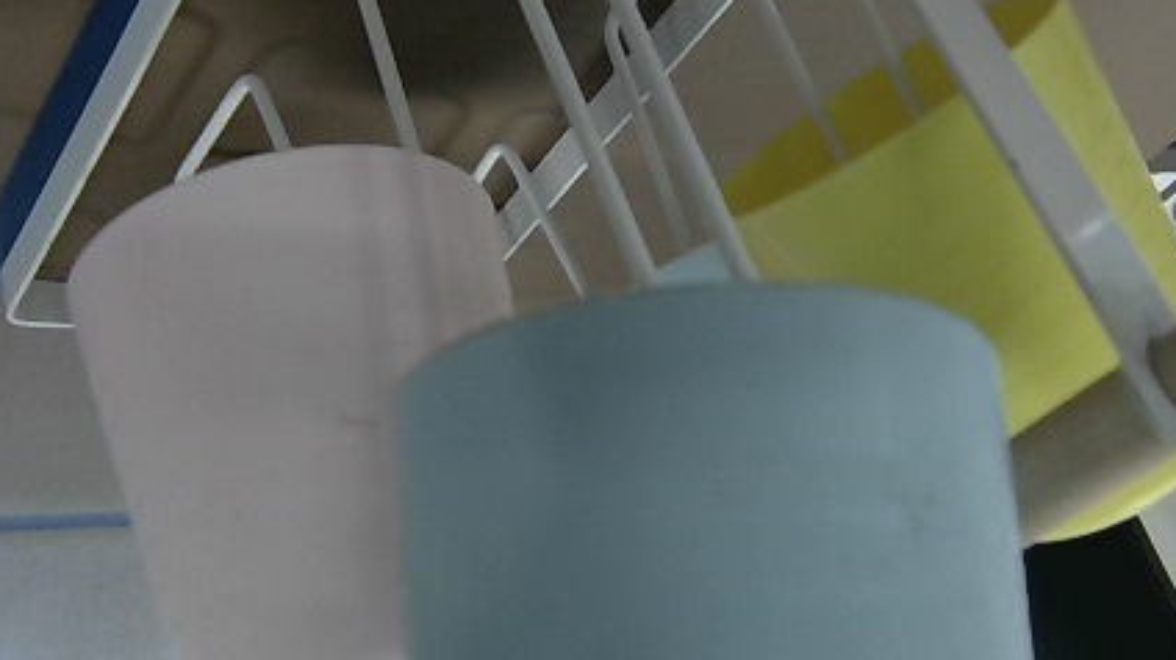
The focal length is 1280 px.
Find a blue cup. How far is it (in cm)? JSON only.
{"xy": [719, 647], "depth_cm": 10.4}
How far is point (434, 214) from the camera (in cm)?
20.9
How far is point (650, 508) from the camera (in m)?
0.11
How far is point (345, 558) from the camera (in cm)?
18.0
